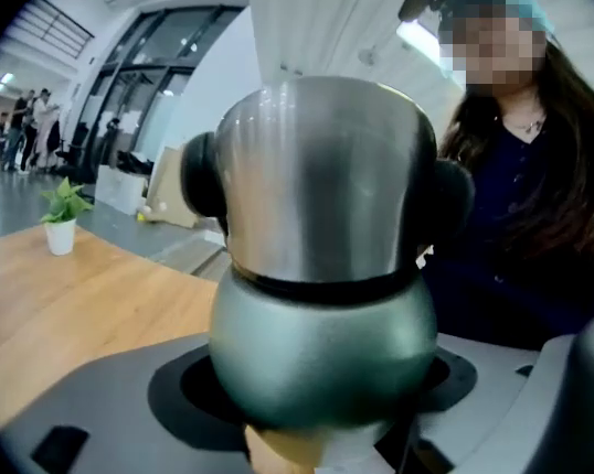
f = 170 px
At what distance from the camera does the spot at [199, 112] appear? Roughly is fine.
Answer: About 182 centimetres.
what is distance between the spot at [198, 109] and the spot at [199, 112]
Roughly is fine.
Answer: The distance is about 6 centimetres.
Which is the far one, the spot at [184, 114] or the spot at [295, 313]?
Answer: The spot at [184, 114] is the farther one.
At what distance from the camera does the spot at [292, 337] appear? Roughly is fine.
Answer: It's roughly 6 centimetres from the lens.
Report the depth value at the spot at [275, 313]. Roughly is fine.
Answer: That's 6 centimetres.
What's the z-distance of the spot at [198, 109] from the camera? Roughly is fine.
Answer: About 180 centimetres from the camera.
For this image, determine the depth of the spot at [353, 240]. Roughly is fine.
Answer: It's roughly 6 centimetres from the lens.
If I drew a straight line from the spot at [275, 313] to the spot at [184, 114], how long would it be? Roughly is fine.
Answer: That's roughly 295 centimetres.
